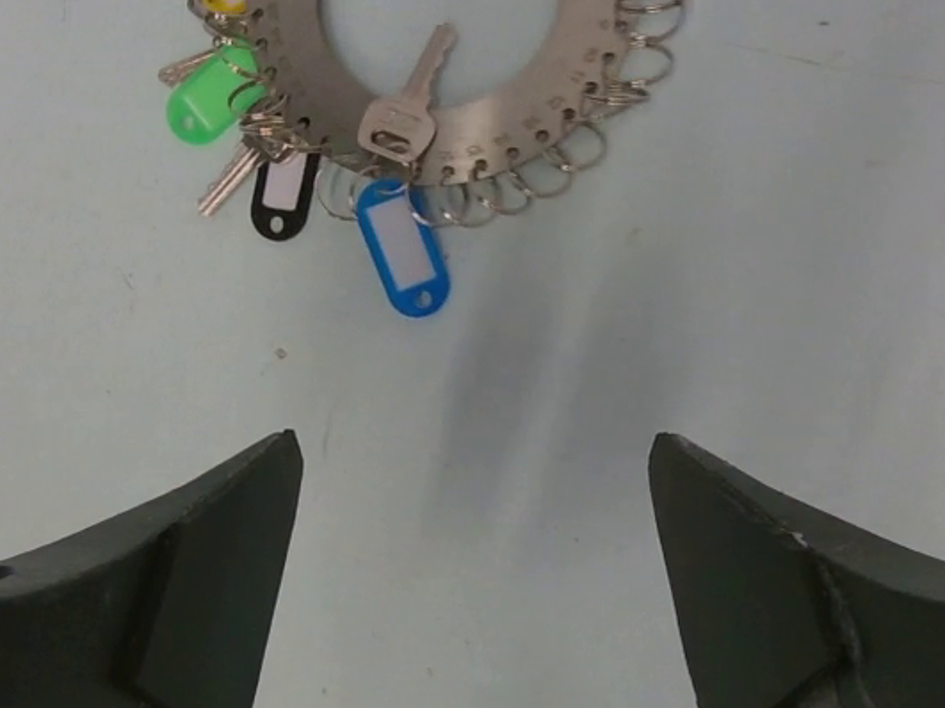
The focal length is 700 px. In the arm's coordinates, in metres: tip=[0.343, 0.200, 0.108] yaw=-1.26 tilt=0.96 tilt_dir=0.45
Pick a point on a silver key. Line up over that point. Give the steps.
Silver key: at (397, 125)
Going straight down, the gripper lands at: (532, 433)
Error right in the image ≈ -0.045 m
Error up in the image ≈ 0.109 m
Image right, in the arm's axes = (cos(yaw), sin(yaw)) = (cos(-1.26), sin(-1.26)) = (0.306, -0.952)
Image up, in the arm's axes = (-sin(yaw), cos(yaw)) = (0.952, 0.306)
Move = error right × image right + error up × image up = -0.045 × (0.306, -0.952) + 0.109 × (0.952, 0.306) = (0.090, 0.076) m
New position = tip + move = (0.343, 0.200) + (0.090, 0.076) = (0.433, 0.276) m
Length of the move = √(0.090² + 0.076²) = 0.118 m
Lined up already (within 0.02 m)? 0.118 ≥ 0.02, so no
